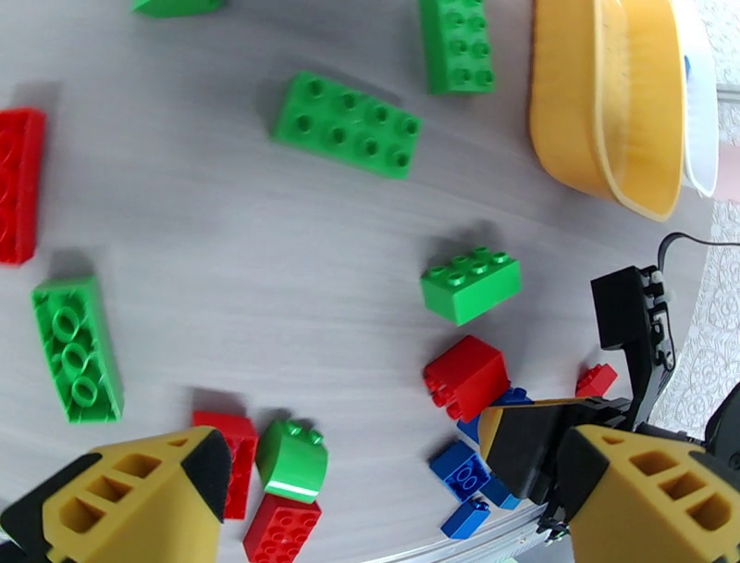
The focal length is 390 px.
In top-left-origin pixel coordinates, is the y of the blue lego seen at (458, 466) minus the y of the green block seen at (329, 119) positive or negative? Positive.
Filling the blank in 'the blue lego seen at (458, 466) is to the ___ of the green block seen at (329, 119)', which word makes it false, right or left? Left.
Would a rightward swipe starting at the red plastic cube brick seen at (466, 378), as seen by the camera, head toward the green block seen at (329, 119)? No.
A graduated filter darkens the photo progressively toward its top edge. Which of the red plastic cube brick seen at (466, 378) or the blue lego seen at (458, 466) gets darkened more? The red plastic cube brick.
